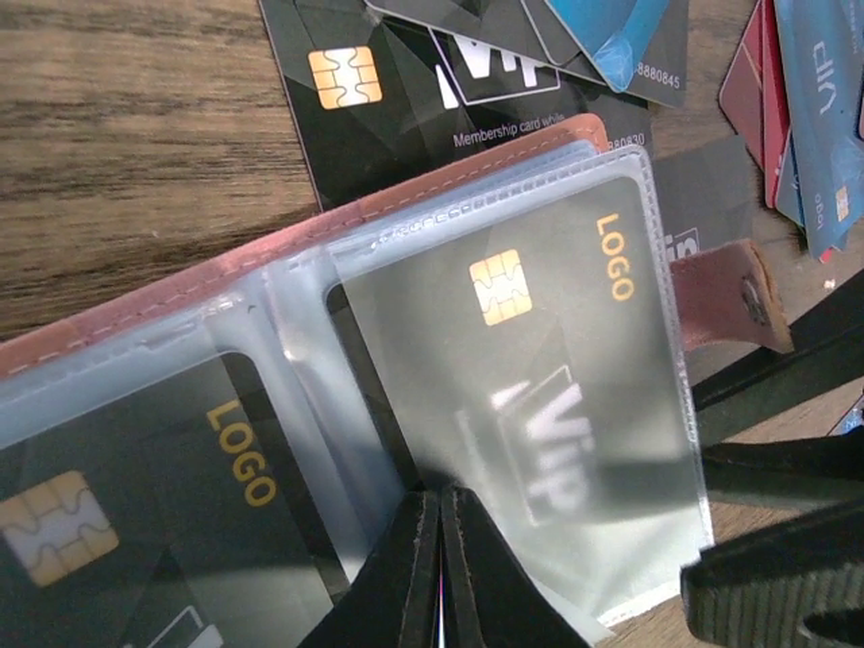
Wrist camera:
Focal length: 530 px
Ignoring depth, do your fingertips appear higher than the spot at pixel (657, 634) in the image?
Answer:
Yes.
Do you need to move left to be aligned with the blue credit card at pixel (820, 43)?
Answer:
no
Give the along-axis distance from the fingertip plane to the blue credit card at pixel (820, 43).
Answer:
Something like 111 mm.
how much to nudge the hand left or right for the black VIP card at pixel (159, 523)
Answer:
Close to 34 mm left.
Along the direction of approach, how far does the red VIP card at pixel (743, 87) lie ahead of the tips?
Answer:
Estimated 88 mm.
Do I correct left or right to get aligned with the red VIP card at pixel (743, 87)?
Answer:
Easy: right.
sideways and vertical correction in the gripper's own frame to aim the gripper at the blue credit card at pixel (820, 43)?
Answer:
The gripper should go 117 mm right and 83 mm up.
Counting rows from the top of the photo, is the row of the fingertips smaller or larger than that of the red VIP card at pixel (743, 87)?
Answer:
The row number is larger for the fingertips.
